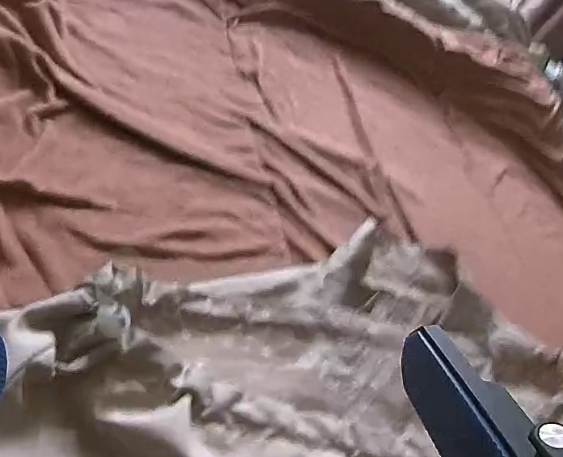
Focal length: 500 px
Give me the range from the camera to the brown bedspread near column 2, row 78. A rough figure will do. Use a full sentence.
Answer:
The scene depth at the brown bedspread near column 2, row 78 is 32cm.
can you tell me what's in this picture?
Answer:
a crumpled beige cloth lies on a wrinkled reddish-brown sheet, with a dark gripper finger poking in at the lower right.
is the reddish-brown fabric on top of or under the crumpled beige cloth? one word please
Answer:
under
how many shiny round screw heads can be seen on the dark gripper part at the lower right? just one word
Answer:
one
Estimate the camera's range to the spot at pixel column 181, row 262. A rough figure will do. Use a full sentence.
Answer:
The spot at pixel column 181, row 262 sits 31cm from the camera.
